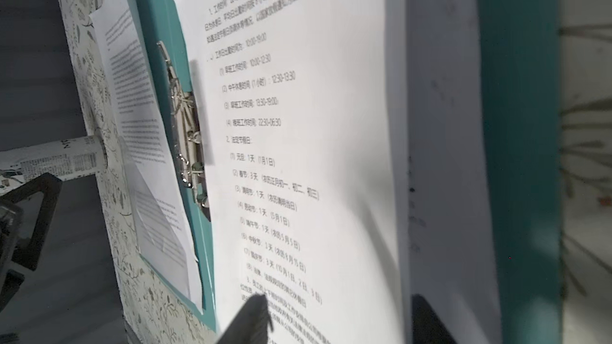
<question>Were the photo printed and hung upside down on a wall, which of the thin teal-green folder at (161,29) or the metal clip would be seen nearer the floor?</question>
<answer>The thin teal-green folder.</answer>
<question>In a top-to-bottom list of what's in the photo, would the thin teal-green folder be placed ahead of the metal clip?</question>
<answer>Yes.</answer>
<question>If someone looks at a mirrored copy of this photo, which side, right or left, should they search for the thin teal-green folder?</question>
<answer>Right.</answer>
